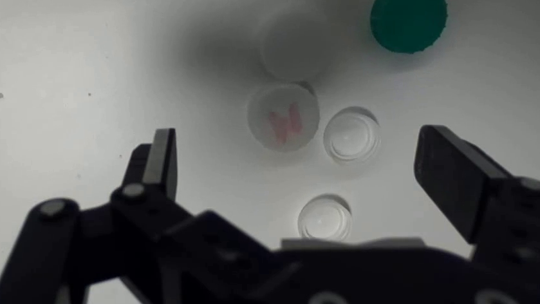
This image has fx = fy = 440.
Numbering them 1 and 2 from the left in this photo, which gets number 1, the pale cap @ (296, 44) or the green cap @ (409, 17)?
The pale cap
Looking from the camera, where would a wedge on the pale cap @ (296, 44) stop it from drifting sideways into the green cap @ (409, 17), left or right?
Right
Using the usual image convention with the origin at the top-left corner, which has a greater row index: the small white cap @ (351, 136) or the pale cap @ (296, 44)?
The small white cap
